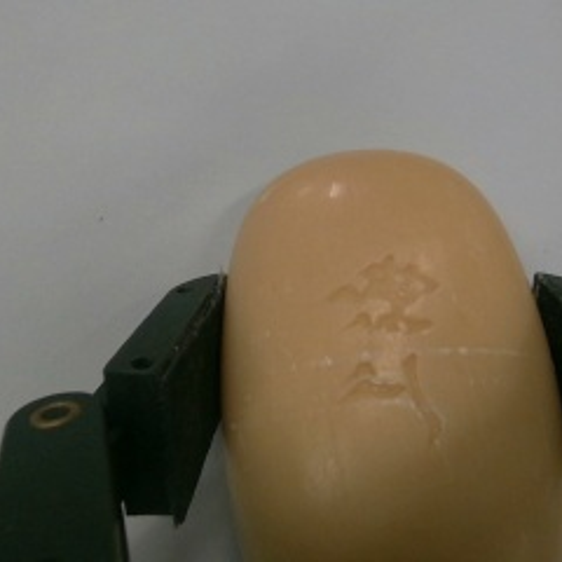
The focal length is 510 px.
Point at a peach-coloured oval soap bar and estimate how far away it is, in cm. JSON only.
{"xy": [394, 434], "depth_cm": 6.9}
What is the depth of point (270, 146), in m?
0.130
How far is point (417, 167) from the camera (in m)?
0.094
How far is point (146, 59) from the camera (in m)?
0.143
